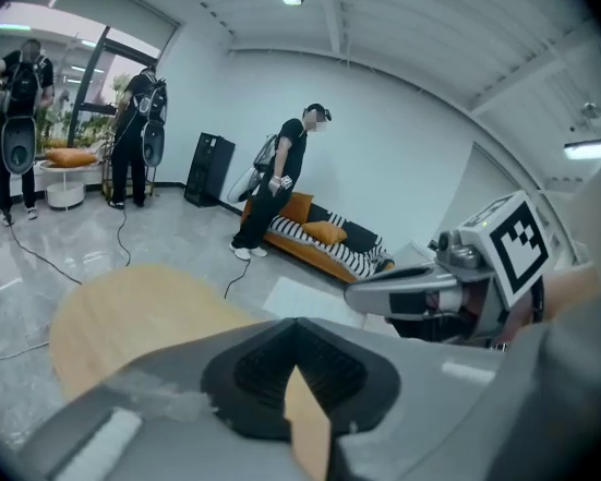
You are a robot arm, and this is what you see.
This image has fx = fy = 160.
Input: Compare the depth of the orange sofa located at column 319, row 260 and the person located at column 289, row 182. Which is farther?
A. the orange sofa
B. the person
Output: A
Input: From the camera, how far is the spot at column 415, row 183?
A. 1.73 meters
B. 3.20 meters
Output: A
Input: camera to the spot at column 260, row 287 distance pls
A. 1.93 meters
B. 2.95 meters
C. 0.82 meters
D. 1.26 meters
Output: D
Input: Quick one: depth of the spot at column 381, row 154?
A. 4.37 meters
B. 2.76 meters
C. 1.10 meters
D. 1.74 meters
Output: D
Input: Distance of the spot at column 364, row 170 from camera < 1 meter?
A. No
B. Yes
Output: A
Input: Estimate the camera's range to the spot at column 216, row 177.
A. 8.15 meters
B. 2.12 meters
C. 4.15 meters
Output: B
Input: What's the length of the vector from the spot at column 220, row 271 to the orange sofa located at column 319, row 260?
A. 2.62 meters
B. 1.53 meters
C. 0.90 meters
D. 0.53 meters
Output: C
